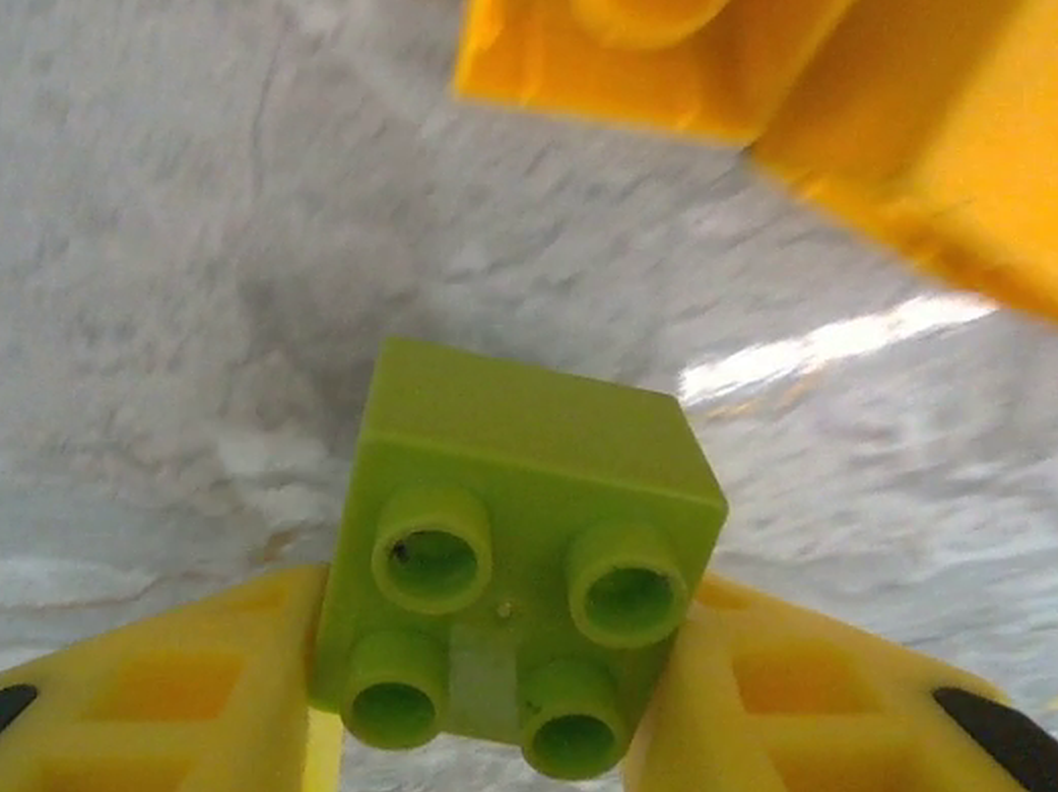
The physical width of the green brick comes out to 1.2 inches.
Relative to the camera, the green brick sits at a depth of 2.8 inches.
